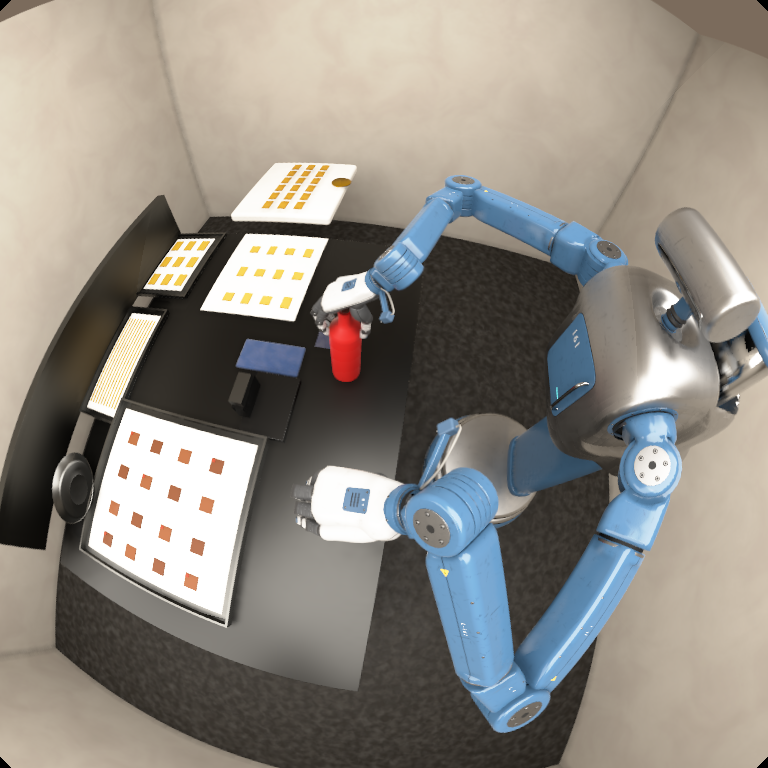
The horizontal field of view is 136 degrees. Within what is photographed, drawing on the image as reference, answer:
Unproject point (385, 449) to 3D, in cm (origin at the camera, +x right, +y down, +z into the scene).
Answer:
(0.5, 20.4, 99.2)

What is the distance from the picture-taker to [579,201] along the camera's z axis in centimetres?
190.2

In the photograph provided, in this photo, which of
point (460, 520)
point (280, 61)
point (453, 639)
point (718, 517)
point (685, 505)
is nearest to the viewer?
point (460, 520)

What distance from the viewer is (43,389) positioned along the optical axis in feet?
2.388

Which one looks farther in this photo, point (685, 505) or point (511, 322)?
point (511, 322)

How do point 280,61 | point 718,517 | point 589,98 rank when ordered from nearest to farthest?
point 718,517, point 589,98, point 280,61

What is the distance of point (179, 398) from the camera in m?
1.014

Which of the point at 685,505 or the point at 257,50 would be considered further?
the point at 257,50

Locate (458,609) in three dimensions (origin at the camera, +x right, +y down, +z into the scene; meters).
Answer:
(0.086, 0.261, 0.304)

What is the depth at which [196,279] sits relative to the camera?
1.250 m

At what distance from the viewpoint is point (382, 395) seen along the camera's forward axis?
1071 millimetres

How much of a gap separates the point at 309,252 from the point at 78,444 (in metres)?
2.027

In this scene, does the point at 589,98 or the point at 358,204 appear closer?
the point at 589,98

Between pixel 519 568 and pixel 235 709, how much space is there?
1.798 metres

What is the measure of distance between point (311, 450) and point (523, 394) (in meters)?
1.465

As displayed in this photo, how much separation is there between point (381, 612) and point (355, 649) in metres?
0.732

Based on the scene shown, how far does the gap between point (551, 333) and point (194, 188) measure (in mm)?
3262

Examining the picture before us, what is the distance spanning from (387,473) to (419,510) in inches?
26.14

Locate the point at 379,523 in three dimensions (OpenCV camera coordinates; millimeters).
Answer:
(-6, 174, 377)

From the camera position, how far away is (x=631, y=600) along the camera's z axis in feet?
3.663

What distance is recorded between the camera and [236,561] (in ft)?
2.527

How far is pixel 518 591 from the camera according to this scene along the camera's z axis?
139.5 cm

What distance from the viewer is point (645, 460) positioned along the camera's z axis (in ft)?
1.285
